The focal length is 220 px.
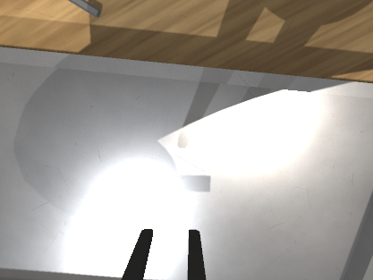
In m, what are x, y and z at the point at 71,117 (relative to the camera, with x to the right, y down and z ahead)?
(-0.075, -0.015, 0.146)

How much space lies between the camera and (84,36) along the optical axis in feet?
0.440

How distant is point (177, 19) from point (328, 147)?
0.129m

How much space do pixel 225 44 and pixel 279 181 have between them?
101mm

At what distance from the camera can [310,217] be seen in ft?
0.525

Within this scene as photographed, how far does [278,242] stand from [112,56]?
18.0 cm

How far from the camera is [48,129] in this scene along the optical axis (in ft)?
0.489

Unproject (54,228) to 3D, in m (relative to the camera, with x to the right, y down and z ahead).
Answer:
(-0.101, 0.068, 0.172)

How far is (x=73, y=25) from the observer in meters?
0.133

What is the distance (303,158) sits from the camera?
147 mm

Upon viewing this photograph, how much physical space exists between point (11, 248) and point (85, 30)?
0.177m

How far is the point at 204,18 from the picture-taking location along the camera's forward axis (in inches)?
5.04

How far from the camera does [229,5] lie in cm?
12.5

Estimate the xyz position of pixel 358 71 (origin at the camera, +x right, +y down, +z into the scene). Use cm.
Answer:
(10.8, -4.3, 13.2)

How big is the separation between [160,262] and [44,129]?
0.133 metres

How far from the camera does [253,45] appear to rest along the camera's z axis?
0.131 m

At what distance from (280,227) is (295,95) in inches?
3.94

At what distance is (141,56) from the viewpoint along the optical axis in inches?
5.35
